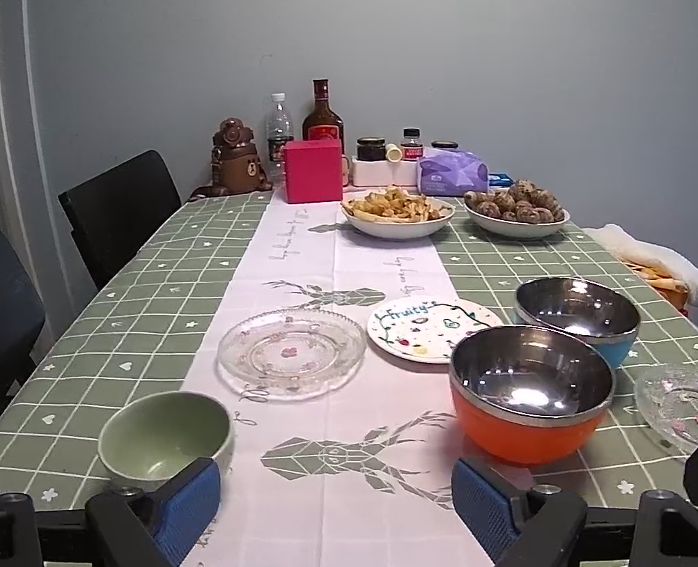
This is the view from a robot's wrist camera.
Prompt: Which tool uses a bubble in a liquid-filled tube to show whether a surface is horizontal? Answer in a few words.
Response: A spirit level

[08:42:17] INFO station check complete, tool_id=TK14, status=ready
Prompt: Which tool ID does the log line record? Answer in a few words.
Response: TK14

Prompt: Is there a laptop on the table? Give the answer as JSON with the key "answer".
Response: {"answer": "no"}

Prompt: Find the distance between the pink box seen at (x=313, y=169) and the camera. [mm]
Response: About 1039 mm

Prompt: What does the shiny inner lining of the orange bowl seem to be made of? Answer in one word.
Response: Metal

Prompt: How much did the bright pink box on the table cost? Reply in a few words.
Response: Can't tell from the photo

